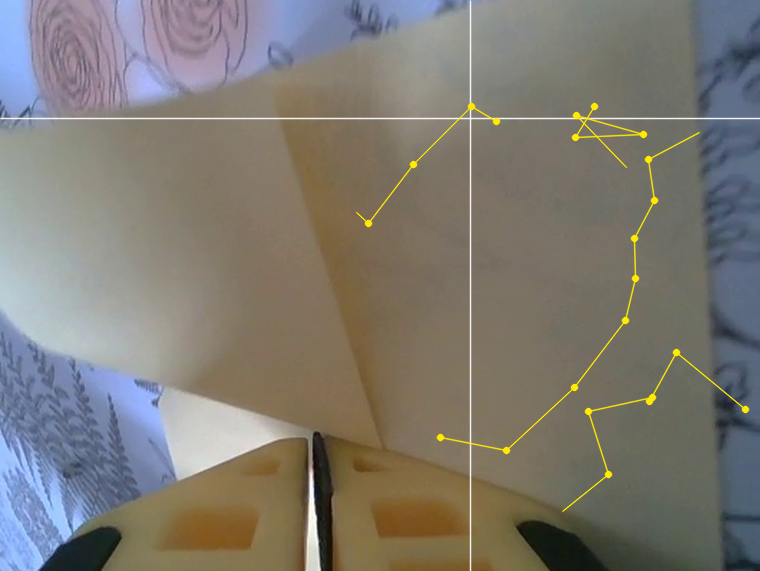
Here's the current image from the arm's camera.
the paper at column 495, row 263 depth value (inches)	2.5
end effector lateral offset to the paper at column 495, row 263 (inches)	0.8 to the right
